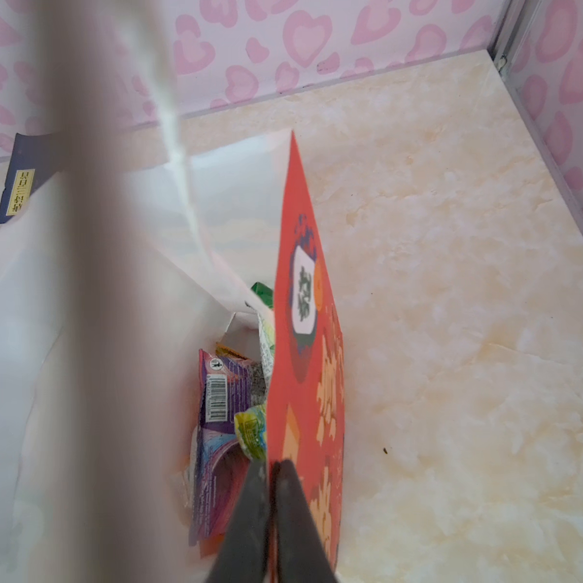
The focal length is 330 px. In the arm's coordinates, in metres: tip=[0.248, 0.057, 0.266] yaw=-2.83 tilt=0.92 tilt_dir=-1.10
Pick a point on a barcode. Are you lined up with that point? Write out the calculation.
Barcode: at (217, 383)
Going straight down, the gripper lands at: (317, 462)
Gap right in the image: about -0.071 m
Gap up in the image: about 0.056 m
Image right, in the arm's axes = (cos(yaw), sin(yaw)) = (cos(-2.83), sin(-2.83)) = (-0.952, -0.307)
Image up, in the arm's axes = (-sin(yaw), cos(yaw)) = (0.307, -0.952)
Move = gap right * image right + gap up * image up = -0.071 * (-0.952, -0.307) + 0.056 * (0.307, -0.952) = (0.085, -0.032) m
Target = tip + move = (0.248, 0.057) + (0.085, -0.032) = (0.333, 0.025) m
Distance to move = sqrt(0.085^2 + (-0.032)^2) = 0.091 m
Lined up (within 0.02 m)? 0.091 >= 0.02, so no
